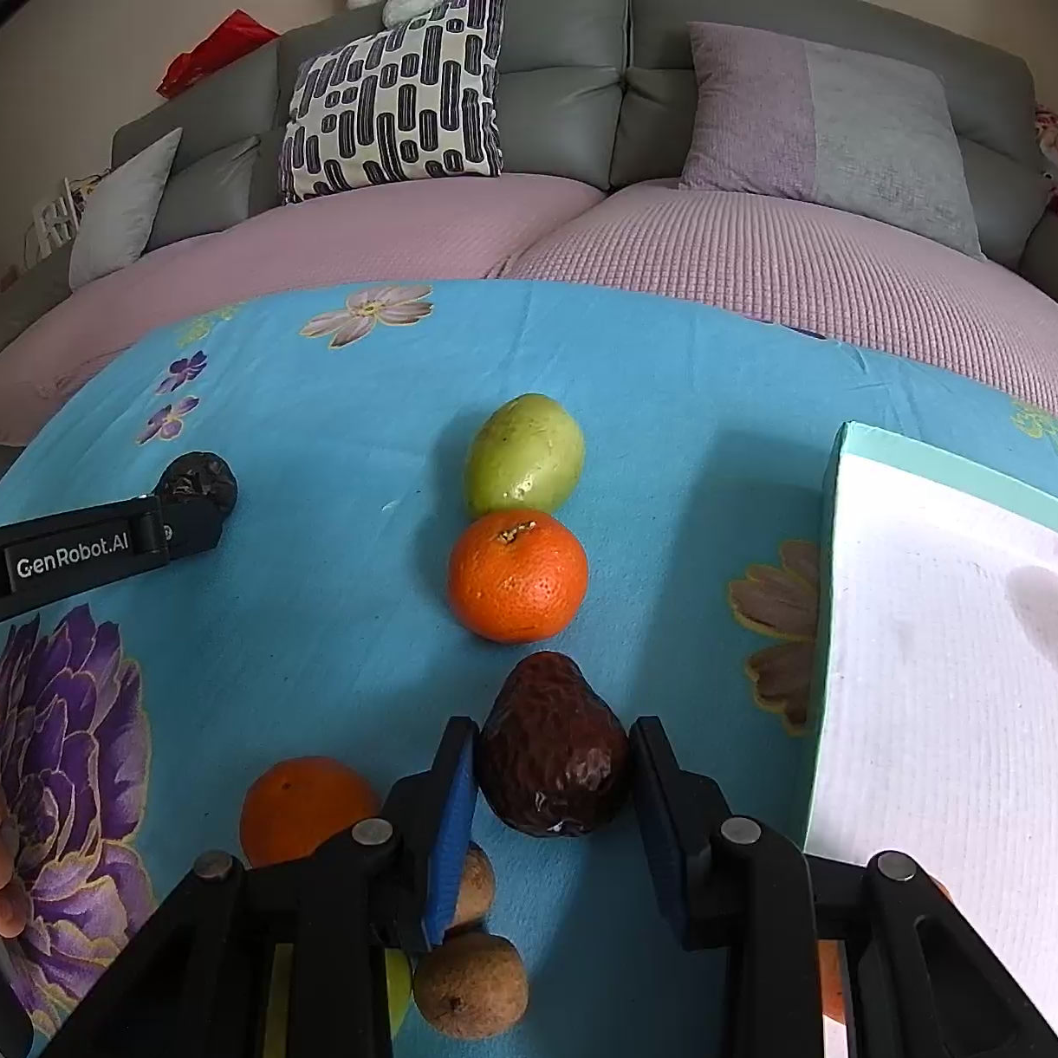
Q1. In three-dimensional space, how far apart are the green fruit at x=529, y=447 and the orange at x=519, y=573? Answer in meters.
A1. distance from the green fruit at x=529, y=447 to the orange at x=519, y=573 is roughly 0.047 meters

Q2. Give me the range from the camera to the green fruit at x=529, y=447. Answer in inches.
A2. The depth of the green fruit at x=529, y=447 is 6.2 inches.

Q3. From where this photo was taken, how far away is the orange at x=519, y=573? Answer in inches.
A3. The orange at x=519, y=573 is at a depth of 5.2 inches.

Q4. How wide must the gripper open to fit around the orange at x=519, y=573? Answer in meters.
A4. Width-wise, the orange at x=519, y=573 comes in at 0.037 meters.

